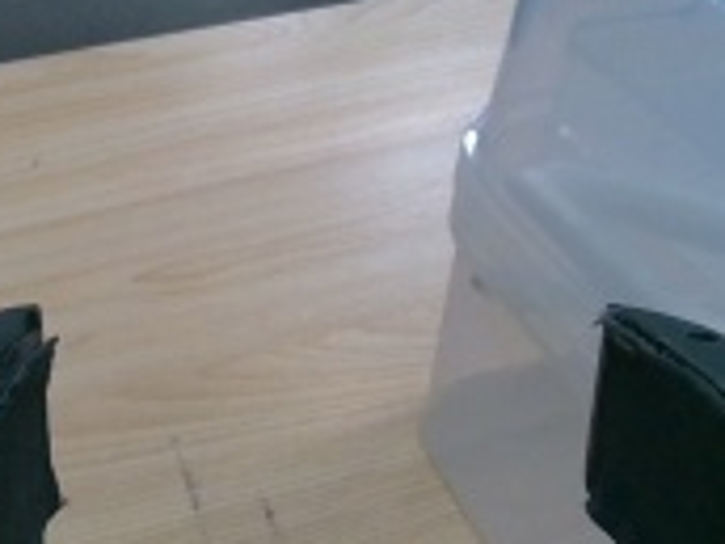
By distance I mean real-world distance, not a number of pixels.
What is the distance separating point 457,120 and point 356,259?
0.387ft

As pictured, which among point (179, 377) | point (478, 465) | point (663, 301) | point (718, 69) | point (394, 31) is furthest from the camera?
point (394, 31)

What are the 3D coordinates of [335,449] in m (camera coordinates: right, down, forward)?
(-0.010, 0.059, 0.305)

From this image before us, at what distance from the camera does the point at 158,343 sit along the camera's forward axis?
32.9 cm

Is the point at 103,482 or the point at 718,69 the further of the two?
the point at 103,482

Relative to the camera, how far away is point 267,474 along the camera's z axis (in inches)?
11.55

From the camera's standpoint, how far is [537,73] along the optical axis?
0.707 feet

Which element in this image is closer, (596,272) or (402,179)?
(596,272)

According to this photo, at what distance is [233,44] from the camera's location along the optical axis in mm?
495

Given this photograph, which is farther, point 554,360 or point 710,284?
point 554,360

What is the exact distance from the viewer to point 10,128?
0.417m

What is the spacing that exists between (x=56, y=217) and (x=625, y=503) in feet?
1.049

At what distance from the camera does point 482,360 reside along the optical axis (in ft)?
0.867

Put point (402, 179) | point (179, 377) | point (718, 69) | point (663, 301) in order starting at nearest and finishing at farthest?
point (718, 69) → point (663, 301) → point (179, 377) → point (402, 179)

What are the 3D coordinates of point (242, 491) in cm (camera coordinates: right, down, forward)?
(-3.9, 7.0, 28.7)

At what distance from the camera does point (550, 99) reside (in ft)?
0.702

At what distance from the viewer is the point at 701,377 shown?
0.089m

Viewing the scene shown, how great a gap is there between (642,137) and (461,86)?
0.976 feet

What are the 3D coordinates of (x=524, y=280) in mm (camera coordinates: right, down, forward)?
(38, 2, 231)

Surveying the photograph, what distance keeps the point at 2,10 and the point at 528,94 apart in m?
1.686

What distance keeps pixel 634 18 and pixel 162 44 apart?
346 mm

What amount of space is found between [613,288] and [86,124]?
0.295 metres

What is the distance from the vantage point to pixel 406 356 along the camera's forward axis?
34.0 cm
